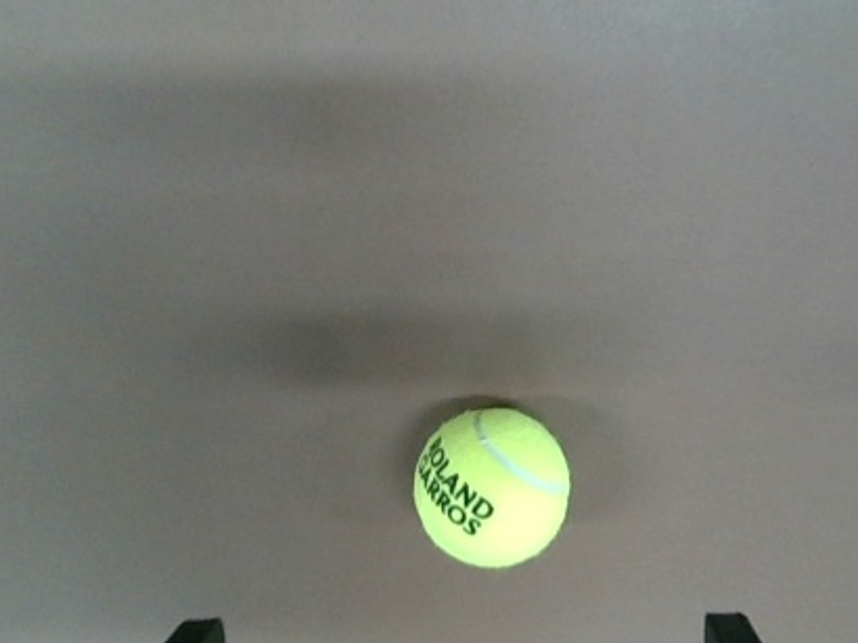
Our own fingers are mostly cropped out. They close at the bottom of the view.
Sighting down the gripper, is the tennis ball at x=494, y=476 within 0.037 m of that line? Write 1 for yes and 0 for no.
1
Is the gripper going to be short of the tennis ball at x=494, y=476 even after moving 0.3 m in the direction it points? Write 1 for yes and 0 for no.
0
